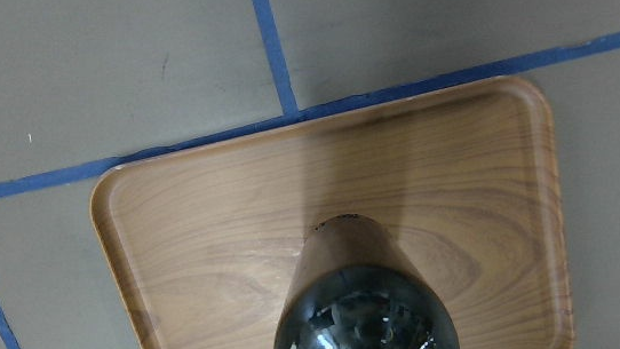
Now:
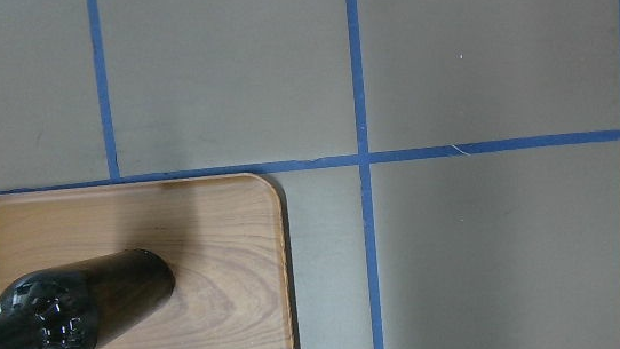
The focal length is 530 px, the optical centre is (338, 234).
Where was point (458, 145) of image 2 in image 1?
out of view
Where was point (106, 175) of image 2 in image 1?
[278, 110]
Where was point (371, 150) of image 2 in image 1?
out of view
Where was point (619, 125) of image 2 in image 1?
out of view
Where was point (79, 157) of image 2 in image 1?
[235, 89]
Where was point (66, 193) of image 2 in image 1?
[224, 147]
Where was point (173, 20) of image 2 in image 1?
out of view
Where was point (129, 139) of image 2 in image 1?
[309, 49]
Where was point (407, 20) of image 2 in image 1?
out of view
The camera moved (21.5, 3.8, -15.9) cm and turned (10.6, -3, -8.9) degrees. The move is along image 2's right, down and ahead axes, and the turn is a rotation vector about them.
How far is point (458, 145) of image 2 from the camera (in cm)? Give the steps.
Match in image 1: out of view, so can't triangulate
Depth ~ 49.6 cm
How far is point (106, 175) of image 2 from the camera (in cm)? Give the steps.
Match in image 1: (278, 110)
Lens distortion: small
Without the rotation = (278, 110) rotated by (-10.6, 3, 8.9) degrees = (319, 205)
Disparity in x = 319 - 106 = 213 px
Pixels from centre = 319 - 338 = -19 px
Depth = (focal length * move right - pixels from centre * move ahead) / disparity = (530 * 21.5 - (-19) * (-15.9)) / 213 = (11395 - 302.1) / 213 = 11092.9 / 213 = 52.1 cm
